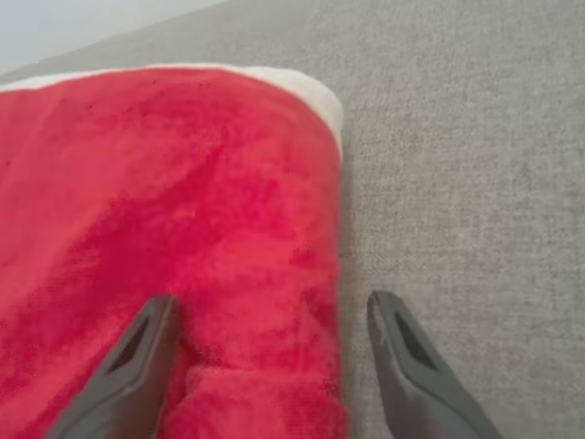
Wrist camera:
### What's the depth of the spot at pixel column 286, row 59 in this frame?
about 21.1 centimeters

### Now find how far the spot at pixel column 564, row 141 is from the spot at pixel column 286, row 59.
about 12.3 centimeters

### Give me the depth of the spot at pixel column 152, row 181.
about 11.2 centimeters

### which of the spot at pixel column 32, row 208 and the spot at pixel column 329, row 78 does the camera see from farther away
the spot at pixel column 329, row 78

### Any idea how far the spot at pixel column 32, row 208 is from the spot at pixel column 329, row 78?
about 11.6 centimeters

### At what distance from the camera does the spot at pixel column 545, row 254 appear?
about 10.3 centimeters

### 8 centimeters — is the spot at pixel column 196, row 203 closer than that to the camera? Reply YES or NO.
NO

